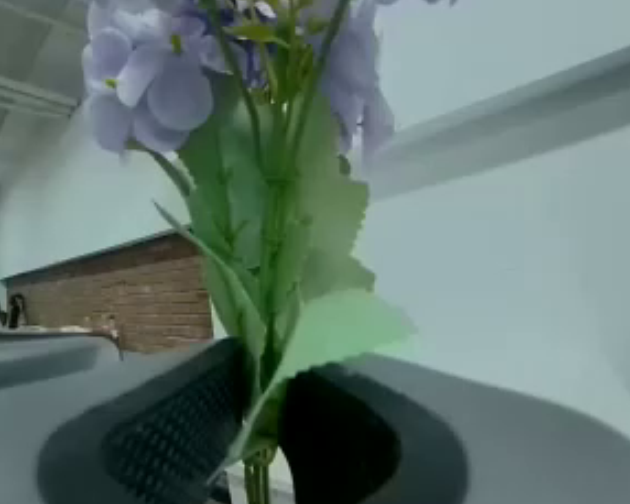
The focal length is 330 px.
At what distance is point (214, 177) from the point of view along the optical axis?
9.5cm

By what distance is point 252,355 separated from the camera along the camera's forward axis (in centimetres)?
10.4

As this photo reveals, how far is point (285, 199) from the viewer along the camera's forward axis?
9.9 centimetres

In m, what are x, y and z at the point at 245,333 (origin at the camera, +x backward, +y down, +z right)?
(-0.104, 0.026, -0.021)

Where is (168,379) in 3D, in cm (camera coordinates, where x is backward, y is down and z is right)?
(-7.7, 3.3, -3.5)

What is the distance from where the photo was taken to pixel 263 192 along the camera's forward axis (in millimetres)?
98

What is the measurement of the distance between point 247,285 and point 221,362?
0.078ft

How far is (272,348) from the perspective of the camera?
0.341ft

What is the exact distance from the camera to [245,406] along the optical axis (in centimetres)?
10.9

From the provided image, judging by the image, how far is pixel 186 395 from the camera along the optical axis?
7.6cm

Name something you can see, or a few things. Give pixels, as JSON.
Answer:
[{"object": "green stems", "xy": [256, 500]}]

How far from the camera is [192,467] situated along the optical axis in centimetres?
8.3
